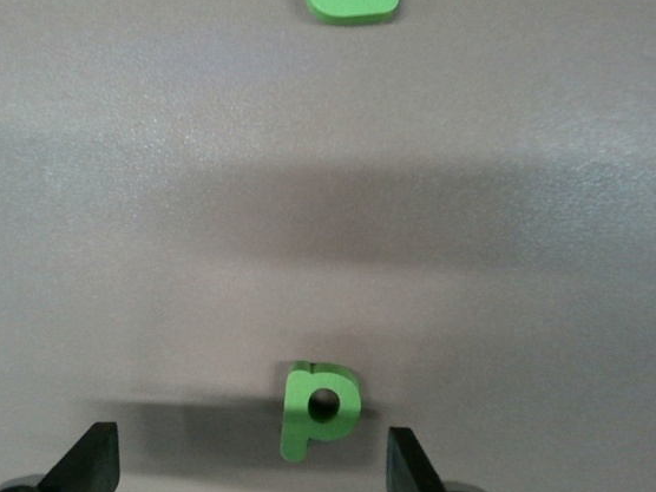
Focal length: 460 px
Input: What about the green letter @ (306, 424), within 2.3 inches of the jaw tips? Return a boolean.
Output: True
